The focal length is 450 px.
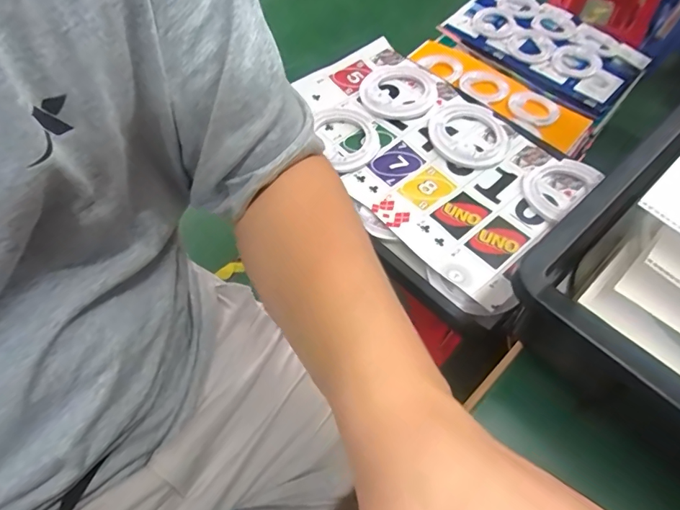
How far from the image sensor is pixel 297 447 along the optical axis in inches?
17.84

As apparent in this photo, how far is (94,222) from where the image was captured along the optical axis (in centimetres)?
28.3

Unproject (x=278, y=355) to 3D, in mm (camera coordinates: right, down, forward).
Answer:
(-64, 105, 474)

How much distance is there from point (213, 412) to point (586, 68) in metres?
1.34

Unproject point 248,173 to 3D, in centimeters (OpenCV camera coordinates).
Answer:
(-6.0, -5.4, 29.8)

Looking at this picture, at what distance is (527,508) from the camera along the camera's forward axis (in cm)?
14.3

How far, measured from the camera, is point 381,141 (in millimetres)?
747

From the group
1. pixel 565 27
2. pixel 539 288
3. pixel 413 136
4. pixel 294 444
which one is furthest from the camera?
pixel 565 27

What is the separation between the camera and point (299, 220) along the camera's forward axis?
306mm

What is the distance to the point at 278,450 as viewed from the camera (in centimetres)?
44.8

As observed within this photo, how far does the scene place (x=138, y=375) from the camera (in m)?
0.36

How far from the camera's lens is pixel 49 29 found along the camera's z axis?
19.7 centimetres

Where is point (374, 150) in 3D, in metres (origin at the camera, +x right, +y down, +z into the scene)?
(0.055, -0.165, 0.716)

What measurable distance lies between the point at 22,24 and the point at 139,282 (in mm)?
215

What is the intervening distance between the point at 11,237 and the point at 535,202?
2.071 ft

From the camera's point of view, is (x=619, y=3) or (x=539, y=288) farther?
(x=619, y=3)

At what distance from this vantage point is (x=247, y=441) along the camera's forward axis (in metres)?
0.44

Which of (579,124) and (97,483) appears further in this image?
(579,124)

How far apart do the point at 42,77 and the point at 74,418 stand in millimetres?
232

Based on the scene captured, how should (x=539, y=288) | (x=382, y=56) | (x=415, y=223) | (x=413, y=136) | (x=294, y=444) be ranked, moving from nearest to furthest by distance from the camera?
(x=539, y=288)
(x=294, y=444)
(x=415, y=223)
(x=413, y=136)
(x=382, y=56)

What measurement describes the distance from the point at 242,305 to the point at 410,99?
48.8 centimetres

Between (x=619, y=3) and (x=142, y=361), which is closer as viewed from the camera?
(x=142, y=361)

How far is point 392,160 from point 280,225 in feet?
1.48
